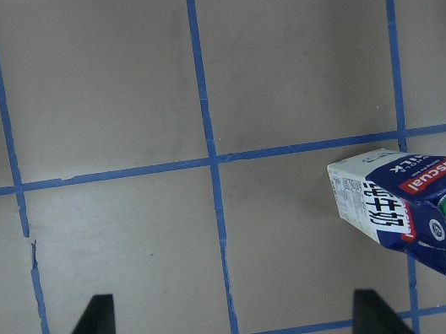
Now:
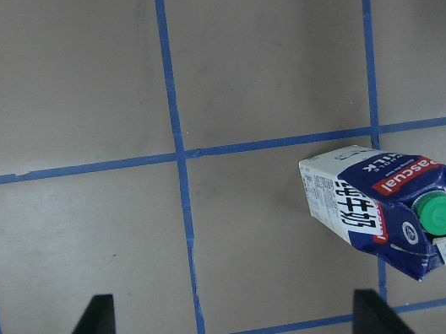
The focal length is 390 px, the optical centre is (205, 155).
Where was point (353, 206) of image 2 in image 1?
[381, 206]
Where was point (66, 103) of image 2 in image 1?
[107, 112]
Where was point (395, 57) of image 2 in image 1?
[421, 62]
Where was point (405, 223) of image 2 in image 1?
[431, 221]
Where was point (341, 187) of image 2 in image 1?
[369, 188]
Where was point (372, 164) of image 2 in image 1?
[399, 166]
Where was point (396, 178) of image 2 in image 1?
[422, 178]
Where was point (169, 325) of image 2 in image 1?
[203, 323]
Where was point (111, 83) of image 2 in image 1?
[148, 93]
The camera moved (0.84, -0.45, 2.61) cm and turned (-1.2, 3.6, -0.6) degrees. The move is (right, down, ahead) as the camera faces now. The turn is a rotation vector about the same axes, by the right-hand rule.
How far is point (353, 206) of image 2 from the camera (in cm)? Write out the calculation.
Same point in image 1: (381, 206)
Lens distortion: small
Corrected for the turn = (381, 206) rotated by (1.2, -3.6, 0.6) degrees = (351, 198)
Parallax in y = 198 - 206 = -8 px, too small to triangulate
Depth ≈ 36.0 cm
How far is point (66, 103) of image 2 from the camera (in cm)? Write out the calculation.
Same point in image 1: (107, 112)
Lens distortion: small
Corrected for the turn = (107, 112) rotated by (1.2, -3.6, 0.6) degrees = (81, 102)
Parallax in x = 81 - 66 = 15 px
Pixels from centre = 81 - 205 = -124 px
Depth = (focal length · move right - pixels from centre · move ahead) / parallax = (390 · 0.84 - (-124) · 2.61) / 15 = (327.6 - (-323.64)) / 15 = 651.24 / 15 = 43.4 cm
